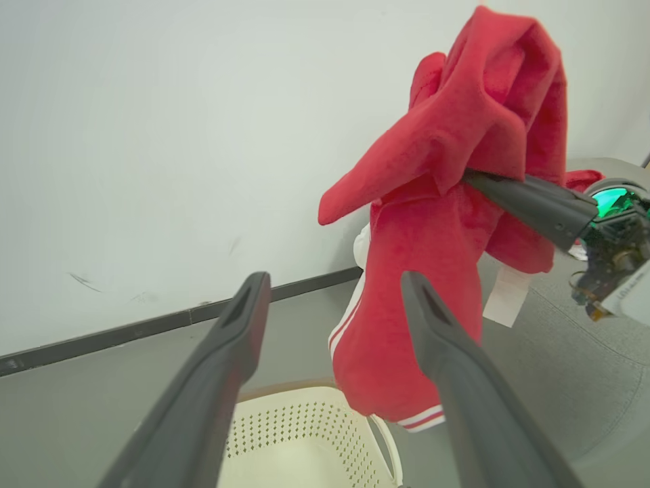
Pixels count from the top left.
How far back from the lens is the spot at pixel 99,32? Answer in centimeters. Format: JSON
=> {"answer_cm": 37.2}
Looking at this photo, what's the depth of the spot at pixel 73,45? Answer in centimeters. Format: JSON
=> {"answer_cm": 36.8}
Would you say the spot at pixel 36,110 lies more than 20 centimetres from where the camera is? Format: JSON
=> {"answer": true}
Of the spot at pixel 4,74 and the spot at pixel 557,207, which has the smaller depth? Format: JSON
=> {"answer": "spot at pixel 557,207"}
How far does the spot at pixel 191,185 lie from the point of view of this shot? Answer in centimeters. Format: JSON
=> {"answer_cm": 54.4}
